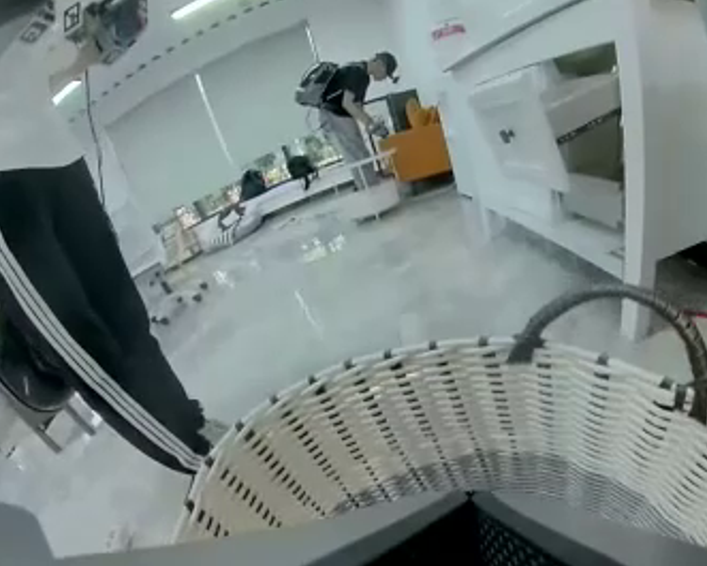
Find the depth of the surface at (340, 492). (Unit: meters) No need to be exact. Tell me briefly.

Roughly 0.3m.

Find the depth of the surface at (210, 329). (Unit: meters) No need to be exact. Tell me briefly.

Roughly 1.9m.

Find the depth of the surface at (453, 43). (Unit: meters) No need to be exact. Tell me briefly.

Roughly 1.8m.

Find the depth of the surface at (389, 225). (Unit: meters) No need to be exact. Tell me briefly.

Roughly 2.3m.

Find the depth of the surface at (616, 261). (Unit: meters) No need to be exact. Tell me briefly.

Roughly 0.6m.

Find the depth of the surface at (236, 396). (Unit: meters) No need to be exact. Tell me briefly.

Roughly 1.1m.

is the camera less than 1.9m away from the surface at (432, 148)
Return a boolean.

false

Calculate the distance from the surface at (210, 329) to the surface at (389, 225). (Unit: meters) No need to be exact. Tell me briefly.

My estimate is 1.3m.

